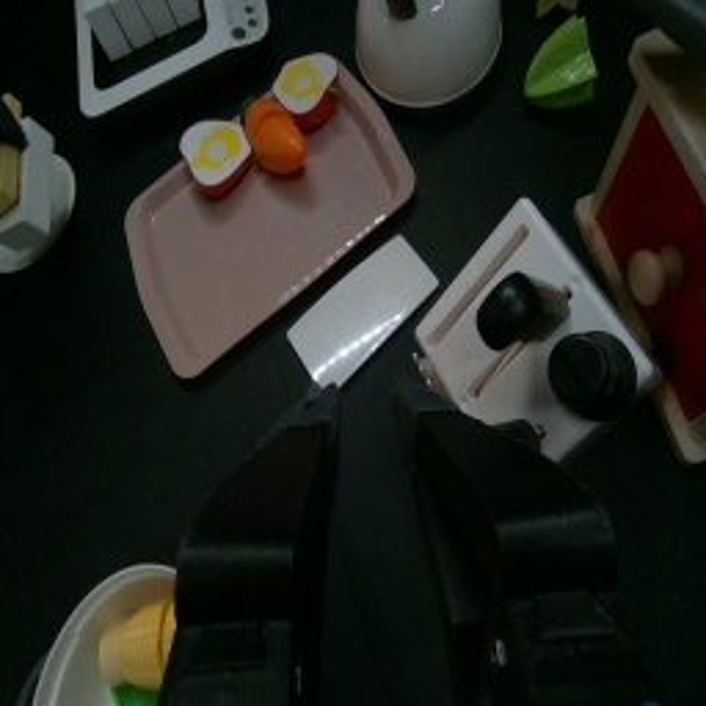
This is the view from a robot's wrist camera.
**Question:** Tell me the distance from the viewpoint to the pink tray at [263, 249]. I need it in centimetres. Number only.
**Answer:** 35.9

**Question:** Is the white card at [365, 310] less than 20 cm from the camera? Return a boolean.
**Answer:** false

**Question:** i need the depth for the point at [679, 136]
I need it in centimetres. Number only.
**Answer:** 21.5

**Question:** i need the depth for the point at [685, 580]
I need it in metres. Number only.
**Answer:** 0.245

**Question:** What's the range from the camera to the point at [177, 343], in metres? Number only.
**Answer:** 0.337

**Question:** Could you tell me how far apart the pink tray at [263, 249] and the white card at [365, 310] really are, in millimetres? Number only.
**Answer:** 98

